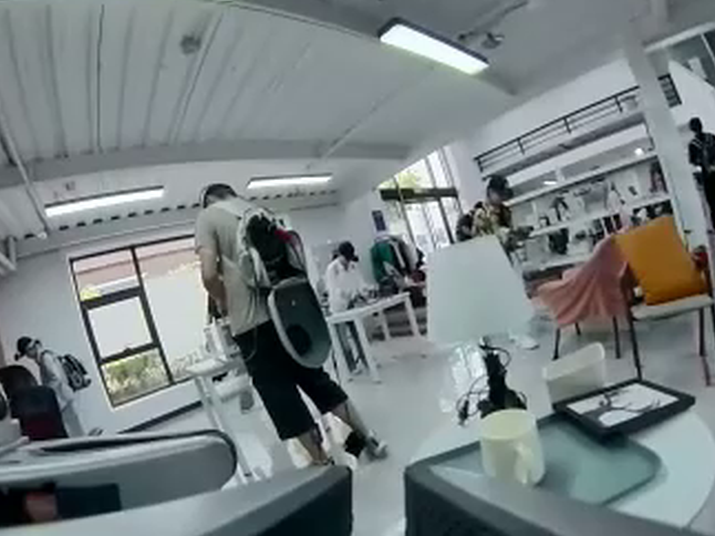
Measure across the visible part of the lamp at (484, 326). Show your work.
True size ≈ 18.1 cm
Edges: (433, 339), (532, 314)
Size in the image = √((532 - 433)² + (339 - 314)²) = 102 px
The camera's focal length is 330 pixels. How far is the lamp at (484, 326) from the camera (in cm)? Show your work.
Distance from the camera = focal length × true size / size in the image = 330 × 18.1 / 102 = 58.6 cm
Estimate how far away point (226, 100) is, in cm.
248.4
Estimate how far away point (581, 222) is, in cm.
298.5
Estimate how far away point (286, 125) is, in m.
3.228
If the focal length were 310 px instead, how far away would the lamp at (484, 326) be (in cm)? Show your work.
Distance from the camera = focal length × true size / size in the image = 310 × 18.1 / 102 = 55.0 cm
